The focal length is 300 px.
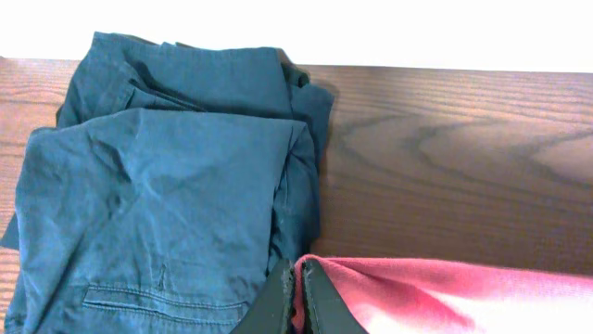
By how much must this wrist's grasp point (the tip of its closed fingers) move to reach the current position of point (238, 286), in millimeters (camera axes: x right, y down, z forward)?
(-47, 60, 142)

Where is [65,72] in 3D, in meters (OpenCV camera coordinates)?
(-0.338, -0.137, 0.430)

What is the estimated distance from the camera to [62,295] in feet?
0.797

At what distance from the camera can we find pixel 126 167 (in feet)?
0.904

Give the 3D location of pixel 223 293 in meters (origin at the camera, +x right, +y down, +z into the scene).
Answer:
(-0.059, 0.098, 0.233)

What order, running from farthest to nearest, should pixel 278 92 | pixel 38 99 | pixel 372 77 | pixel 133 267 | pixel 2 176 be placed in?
pixel 38 99, pixel 2 176, pixel 372 77, pixel 278 92, pixel 133 267

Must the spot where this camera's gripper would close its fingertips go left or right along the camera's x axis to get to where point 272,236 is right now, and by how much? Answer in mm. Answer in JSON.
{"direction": "left", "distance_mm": 23}

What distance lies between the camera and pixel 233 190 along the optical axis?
9.94 inches

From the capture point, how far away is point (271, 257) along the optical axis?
26.7cm

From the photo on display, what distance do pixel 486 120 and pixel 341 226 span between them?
0.649 feet

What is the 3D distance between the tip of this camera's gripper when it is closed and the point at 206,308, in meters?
0.170

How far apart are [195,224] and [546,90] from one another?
38.9 cm

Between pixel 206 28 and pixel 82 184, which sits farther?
pixel 206 28

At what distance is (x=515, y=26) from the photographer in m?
0.283

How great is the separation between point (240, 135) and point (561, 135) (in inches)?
12.97

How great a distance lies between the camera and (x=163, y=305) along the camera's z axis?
23.8 centimetres

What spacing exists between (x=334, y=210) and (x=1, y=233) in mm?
400

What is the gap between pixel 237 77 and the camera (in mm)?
327

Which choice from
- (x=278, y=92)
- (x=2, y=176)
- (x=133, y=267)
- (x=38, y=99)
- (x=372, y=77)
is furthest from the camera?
(x=38, y=99)

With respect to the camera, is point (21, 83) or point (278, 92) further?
point (21, 83)

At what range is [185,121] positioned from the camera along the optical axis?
0.914ft

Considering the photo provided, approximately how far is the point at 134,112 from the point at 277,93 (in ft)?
0.462

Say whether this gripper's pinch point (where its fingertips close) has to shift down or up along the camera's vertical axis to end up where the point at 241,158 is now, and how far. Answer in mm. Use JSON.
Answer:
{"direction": "up", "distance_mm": 42}

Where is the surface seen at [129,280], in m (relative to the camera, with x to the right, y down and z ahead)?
(-0.142, 0.095, 0.249)

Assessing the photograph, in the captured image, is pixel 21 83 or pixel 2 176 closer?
pixel 2 176

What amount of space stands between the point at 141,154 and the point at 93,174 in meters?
0.047

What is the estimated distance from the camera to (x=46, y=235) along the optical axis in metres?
0.250
